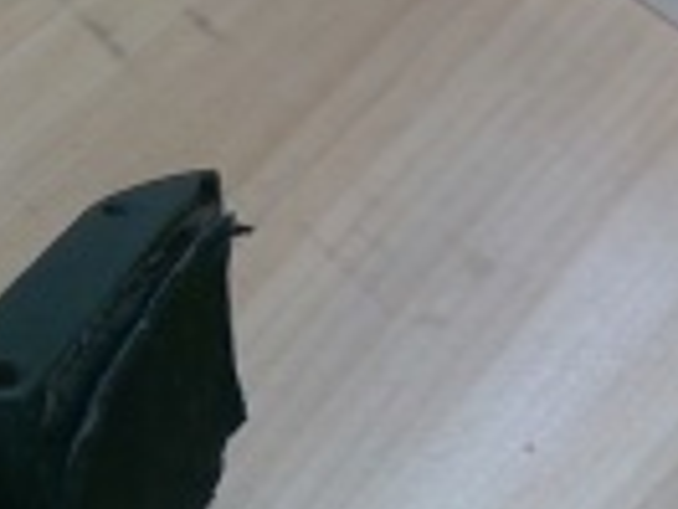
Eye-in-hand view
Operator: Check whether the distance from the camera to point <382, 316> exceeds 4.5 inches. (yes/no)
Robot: yes
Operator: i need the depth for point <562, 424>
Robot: 9.3 inches
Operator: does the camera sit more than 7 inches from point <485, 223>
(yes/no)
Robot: yes
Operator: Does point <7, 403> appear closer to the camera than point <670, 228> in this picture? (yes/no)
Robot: yes
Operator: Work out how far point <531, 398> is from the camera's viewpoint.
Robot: 9.4 inches
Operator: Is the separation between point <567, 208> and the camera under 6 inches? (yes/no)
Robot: no
